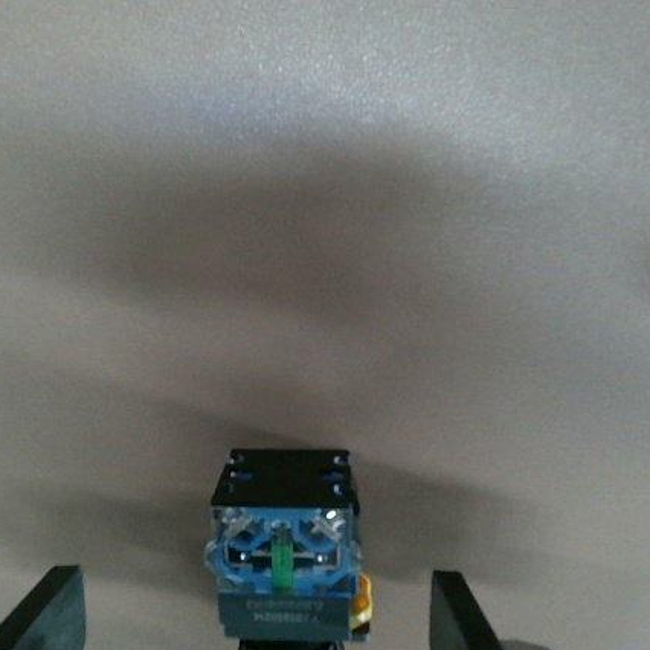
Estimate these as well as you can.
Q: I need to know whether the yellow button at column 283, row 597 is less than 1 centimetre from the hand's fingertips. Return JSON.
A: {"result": false}
